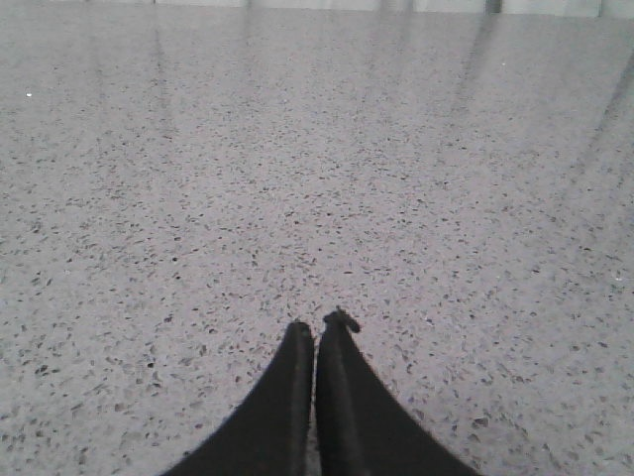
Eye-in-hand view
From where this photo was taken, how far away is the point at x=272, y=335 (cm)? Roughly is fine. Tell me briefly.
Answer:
The z-distance from the camera to the point at x=272, y=335 is 17 centimetres.
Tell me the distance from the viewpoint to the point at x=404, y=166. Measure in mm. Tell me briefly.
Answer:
Along the camera's viewing axis, the point at x=404, y=166 is 276 millimetres out.
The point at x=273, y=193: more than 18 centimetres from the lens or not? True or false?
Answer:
true
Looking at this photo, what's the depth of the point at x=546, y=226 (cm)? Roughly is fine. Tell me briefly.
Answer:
The distance between the lens and the point at x=546, y=226 is 23 centimetres.
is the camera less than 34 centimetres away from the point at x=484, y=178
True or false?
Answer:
true
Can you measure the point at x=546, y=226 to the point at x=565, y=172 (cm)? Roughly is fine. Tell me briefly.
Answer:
From the point at x=546, y=226 to the point at x=565, y=172 it is 6 centimetres.
